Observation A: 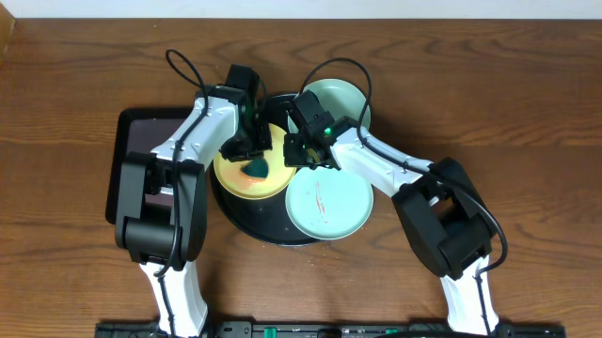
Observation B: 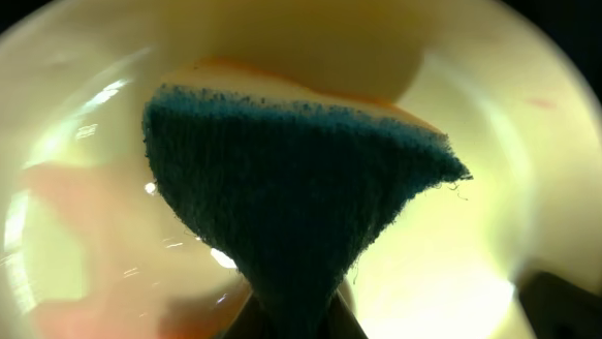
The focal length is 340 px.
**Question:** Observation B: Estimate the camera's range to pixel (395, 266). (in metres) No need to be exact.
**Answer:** Estimated at 0.11 metres.

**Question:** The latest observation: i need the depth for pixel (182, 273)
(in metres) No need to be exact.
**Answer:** Maybe 0.11 metres.

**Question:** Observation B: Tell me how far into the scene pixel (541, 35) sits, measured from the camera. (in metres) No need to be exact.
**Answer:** The depth is 0.09 metres.

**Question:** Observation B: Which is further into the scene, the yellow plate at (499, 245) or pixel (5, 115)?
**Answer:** The yellow plate at (499, 245) is deeper.

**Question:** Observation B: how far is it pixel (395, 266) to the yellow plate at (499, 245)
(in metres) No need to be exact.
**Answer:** I'd say 0.04 metres.

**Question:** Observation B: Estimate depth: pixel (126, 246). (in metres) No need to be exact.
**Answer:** Roughly 0.10 metres.

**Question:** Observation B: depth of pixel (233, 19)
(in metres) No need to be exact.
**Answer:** About 0.08 metres from the camera.

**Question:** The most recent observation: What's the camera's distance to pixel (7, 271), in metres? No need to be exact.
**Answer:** That's 0.10 metres.

